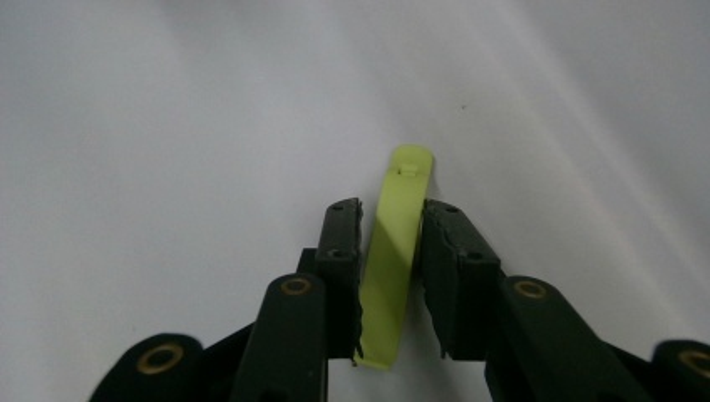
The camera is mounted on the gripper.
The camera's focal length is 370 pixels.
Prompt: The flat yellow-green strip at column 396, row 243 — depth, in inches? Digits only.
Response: 3.5

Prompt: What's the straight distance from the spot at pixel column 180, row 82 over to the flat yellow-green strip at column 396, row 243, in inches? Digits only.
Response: 4.2

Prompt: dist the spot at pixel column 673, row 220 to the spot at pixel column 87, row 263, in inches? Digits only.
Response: 7.4

